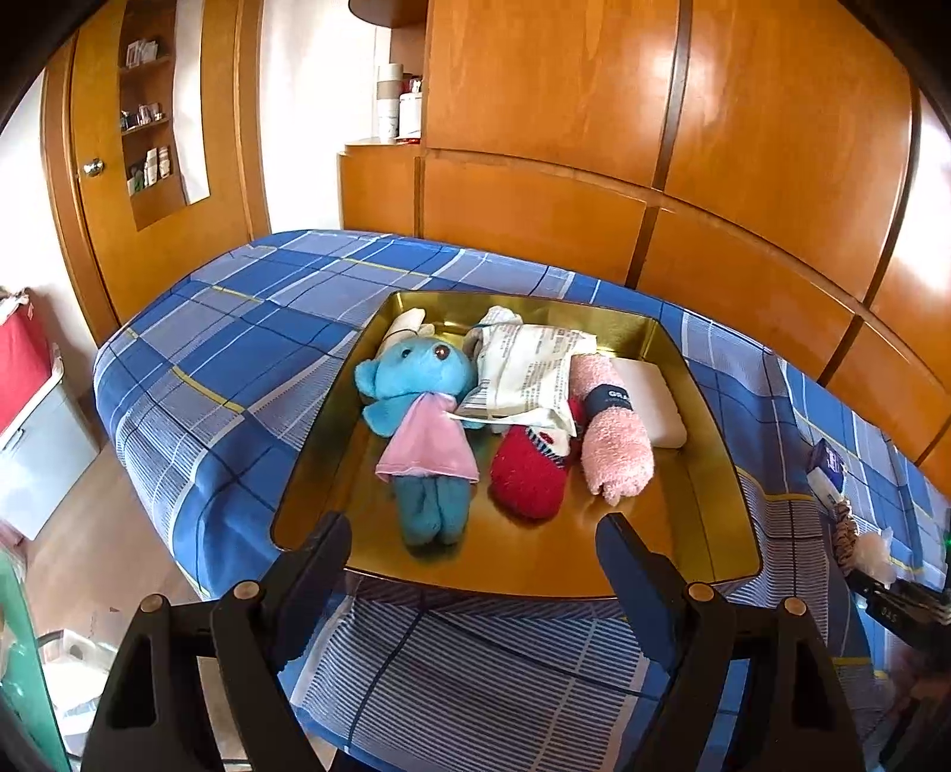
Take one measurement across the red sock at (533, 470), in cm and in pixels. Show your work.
Actual size ≈ 5.1 cm
Opposite edges: (493, 457), (566, 482)
Apparent size = sqrt((566 - 493)^2 + (482 - 457)^2) = 77 px
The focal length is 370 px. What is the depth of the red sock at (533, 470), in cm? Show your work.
Distance from the camera = focal length * actual size / apparent size = 370 * 5.1 / 77 = 24.5 cm
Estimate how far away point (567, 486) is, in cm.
24.4
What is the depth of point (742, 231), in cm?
34.6
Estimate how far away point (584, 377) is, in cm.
26.3
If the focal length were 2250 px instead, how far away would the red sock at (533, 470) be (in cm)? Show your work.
Distance from the camera = focal length * actual size / apparent size = 2250 * 5.1 / 77 = 149.0 cm
